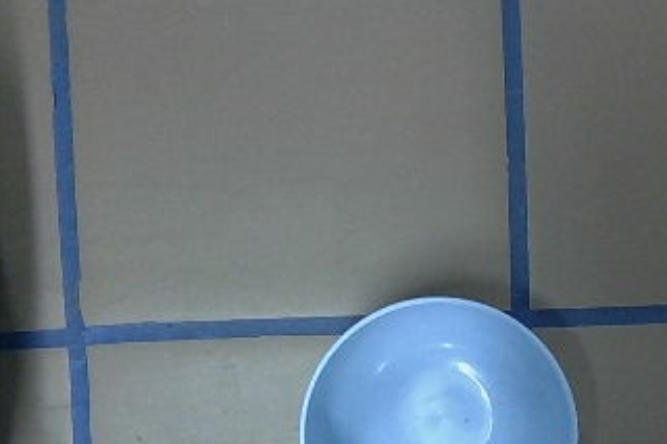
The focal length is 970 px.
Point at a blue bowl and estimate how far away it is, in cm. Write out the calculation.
Position in the image: (436, 420)
Edge pixels: (301, 434), (576, 434)
Size in the image = 576 − 301 = 275 px
True size ≈ 13.8 cm
Distance = focal length × true size / size in the image = 970 × 13.8 / 275 = 48.7 cm
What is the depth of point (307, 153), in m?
0.522
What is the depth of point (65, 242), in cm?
52.5
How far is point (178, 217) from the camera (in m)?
0.524
